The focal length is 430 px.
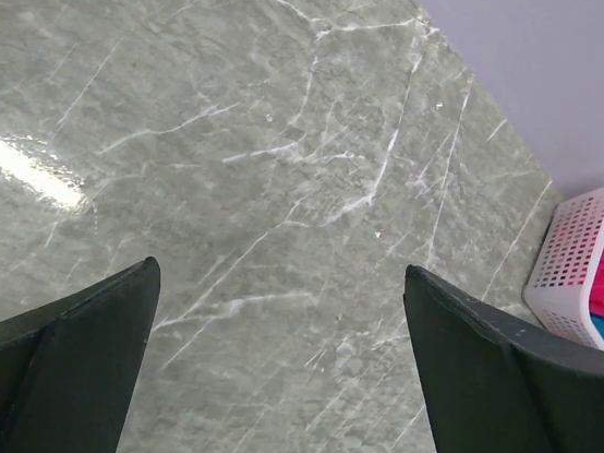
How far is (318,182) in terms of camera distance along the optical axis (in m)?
0.441

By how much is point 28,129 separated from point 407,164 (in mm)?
386

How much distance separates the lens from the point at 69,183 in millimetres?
315

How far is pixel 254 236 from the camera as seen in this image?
398 millimetres

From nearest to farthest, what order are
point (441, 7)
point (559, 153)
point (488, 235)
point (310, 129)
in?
point (310, 129) < point (441, 7) < point (488, 235) < point (559, 153)

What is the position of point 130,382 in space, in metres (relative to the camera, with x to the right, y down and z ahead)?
(-0.051, 0.047, 0.127)

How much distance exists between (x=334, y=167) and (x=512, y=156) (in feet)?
1.114

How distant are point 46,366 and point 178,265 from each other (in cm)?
28.0

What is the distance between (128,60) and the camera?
0.341 metres

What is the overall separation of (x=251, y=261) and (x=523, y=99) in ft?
1.510

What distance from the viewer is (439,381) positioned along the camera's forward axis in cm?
11.3

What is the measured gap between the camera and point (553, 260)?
621 mm

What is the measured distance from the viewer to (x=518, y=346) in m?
0.078

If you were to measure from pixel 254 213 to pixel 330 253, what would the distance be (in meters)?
0.097

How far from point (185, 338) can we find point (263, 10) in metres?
0.316

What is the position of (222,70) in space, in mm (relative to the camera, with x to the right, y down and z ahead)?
(-72, -142, 386)

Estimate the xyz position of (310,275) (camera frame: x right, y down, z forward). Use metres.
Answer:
(0.008, 0.049, 0.431)

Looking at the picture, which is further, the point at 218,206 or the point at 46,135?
the point at 218,206

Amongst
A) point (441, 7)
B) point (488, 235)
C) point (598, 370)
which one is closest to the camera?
point (598, 370)

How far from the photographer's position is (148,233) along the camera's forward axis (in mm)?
346

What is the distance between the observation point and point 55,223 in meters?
0.309

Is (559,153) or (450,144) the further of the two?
(559,153)

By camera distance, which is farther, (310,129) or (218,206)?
(310,129)
